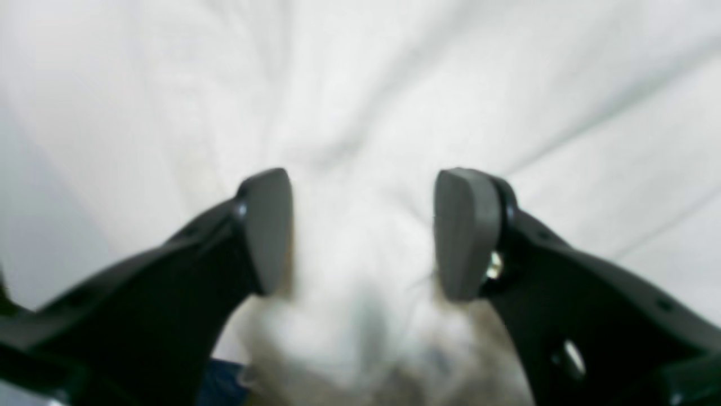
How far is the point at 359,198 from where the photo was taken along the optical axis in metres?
0.137

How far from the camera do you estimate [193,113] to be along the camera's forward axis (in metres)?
0.143

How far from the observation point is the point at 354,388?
0.160 m

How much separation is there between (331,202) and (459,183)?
0.066m

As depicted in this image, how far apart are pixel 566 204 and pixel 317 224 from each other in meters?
0.105

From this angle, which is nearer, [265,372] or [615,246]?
[615,246]

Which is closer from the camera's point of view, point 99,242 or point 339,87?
point 339,87

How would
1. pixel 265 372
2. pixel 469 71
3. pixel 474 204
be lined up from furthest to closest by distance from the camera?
pixel 265 372
pixel 469 71
pixel 474 204

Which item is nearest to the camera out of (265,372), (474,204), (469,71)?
(474,204)

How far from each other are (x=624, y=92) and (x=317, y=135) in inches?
4.50

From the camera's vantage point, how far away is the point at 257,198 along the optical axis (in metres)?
0.092

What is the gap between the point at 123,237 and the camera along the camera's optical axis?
6.87 inches

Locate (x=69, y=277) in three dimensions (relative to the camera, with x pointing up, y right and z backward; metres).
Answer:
(-0.046, -0.192, -0.194)

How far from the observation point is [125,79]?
145 millimetres

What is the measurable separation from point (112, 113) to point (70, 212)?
7.4cm

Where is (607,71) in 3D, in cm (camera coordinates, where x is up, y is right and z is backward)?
(4.6, 8.3, -10.4)

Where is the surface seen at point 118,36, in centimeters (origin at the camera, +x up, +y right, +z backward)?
(7.8, -11.4, -13.9)

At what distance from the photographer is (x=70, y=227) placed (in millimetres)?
182

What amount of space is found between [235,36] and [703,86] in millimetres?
173

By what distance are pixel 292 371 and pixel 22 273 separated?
0.201 m

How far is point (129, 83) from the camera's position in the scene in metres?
0.145

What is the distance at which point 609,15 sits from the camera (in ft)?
0.324

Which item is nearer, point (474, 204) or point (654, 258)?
point (474, 204)
